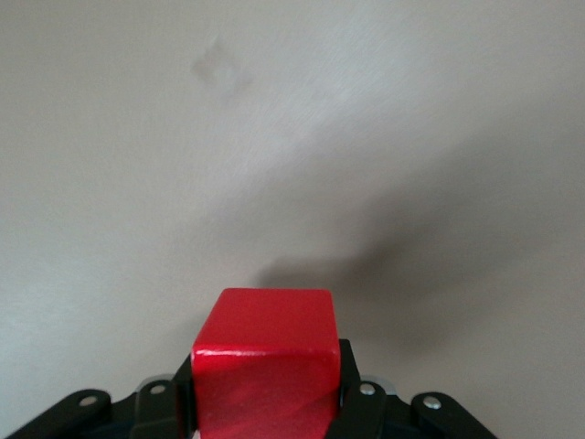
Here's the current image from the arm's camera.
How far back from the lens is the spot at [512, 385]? 215 millimetres
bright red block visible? yes
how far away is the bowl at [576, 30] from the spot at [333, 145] There isn't a bowl in this view.
